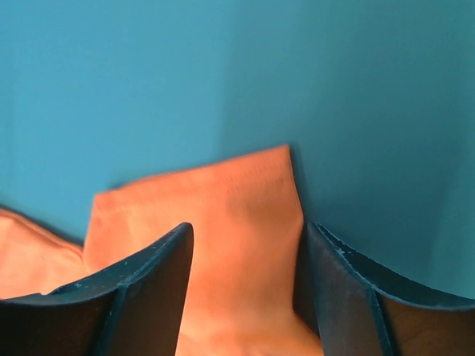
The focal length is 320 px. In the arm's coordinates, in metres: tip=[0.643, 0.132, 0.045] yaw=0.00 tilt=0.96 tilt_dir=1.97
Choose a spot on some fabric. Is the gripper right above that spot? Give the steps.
Fabric: pixel (242, 329)
Spot straight below the gripper: (261, 225)
Gap right in the picture ≈ -0.013 m
Gap up in the picture ≈ -0.058 m
Picture right, in the arm's axes = (cos(yaw), sin(yaw)) = (cos(0.00), sin(0.00)) = (1.000, 0.000)
Picture up, in the arm's axes = (-sin(yaw), cos(yaw)) = (0.000, 1.000)
Move = gap right × picture right + gap up × picture up = -0.013 × (1.000, 0.000) + (-0.058) × (0.000, 1.000) = (-0.013, -0.058) m
New position = tip + move = (0.643, 0.132) + (-0.013, -0.058) = (0.630, 0.074) m
Length of the move = √((-0.013)² + (-0.058)²) = 0.059 m
Lined up (within 0.02 m)? 0.059 ≥ 0.02, so no
